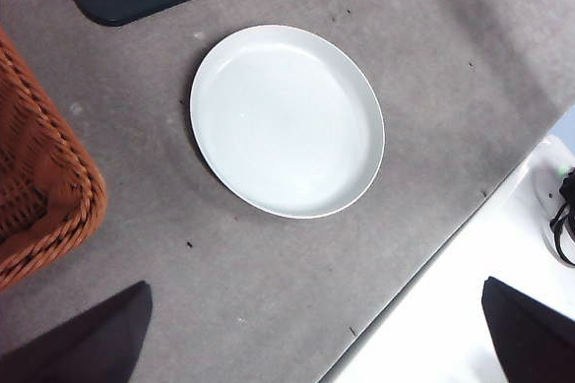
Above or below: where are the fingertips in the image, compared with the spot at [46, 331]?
above
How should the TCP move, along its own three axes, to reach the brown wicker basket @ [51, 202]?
18.6 centimetres to the left; 5.0 centimetres down; 18.2 centimetres forward
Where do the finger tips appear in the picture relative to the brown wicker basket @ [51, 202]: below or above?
below
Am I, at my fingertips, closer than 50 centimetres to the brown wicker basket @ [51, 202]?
yes
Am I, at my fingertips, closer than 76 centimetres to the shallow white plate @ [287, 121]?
yes
